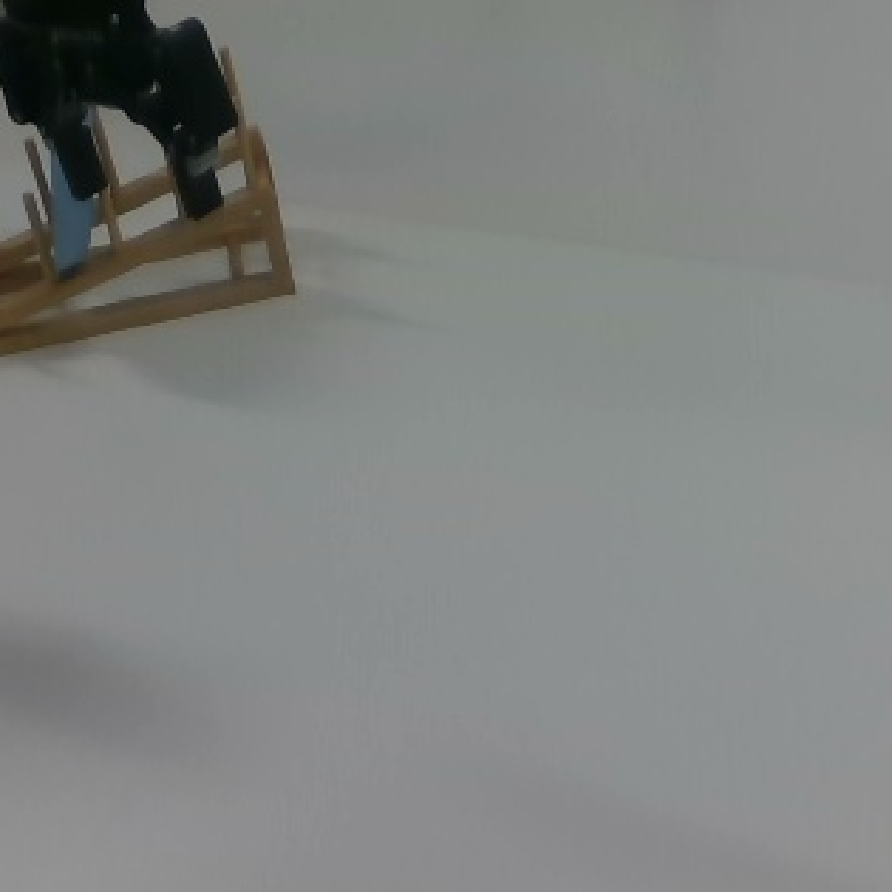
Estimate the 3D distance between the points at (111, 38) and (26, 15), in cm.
4.2
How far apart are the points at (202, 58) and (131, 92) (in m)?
0.043
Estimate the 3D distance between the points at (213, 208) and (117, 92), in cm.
7.9
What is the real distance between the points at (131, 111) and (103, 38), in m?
0.039
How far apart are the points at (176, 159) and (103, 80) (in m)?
0.054
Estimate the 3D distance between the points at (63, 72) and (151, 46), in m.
0.068
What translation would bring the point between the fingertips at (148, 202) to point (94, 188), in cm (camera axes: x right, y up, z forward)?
-3.4, 1.0, 2.6
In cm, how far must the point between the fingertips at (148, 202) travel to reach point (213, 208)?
4.9
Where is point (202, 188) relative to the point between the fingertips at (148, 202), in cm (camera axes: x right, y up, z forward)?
3.6, 0.4, -4.7
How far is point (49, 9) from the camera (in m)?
0.836
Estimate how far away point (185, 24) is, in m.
0.842
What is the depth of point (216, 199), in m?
0.889
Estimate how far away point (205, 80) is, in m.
0.850
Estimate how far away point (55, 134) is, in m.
0.926
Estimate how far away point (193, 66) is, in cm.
85.1
